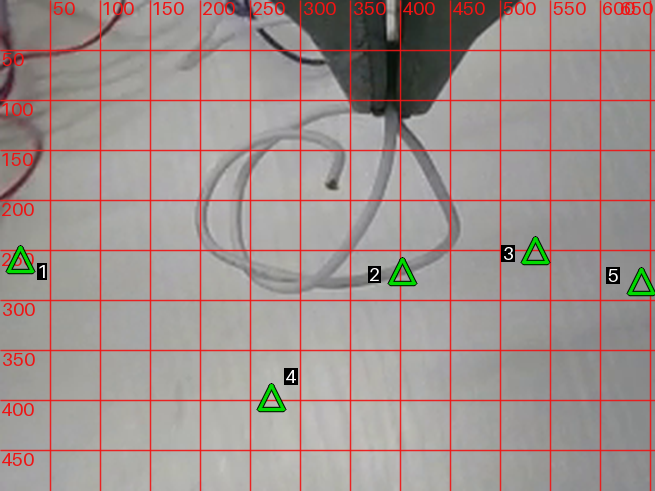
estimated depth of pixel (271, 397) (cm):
25.5
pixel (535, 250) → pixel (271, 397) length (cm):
8.1
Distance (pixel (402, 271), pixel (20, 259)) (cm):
11.4
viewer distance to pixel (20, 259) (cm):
28.1
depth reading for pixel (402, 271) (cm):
25.5
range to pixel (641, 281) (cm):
24.1
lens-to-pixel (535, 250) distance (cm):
24.9
